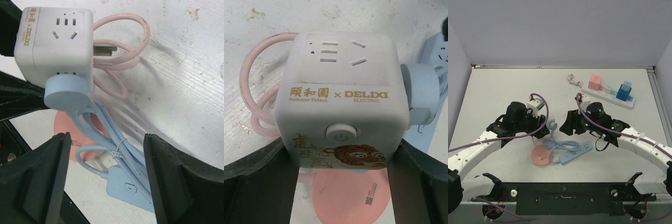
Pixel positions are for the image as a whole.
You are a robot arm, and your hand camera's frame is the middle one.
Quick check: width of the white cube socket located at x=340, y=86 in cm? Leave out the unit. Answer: 5.3
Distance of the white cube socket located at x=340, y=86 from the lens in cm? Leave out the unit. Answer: 8.7
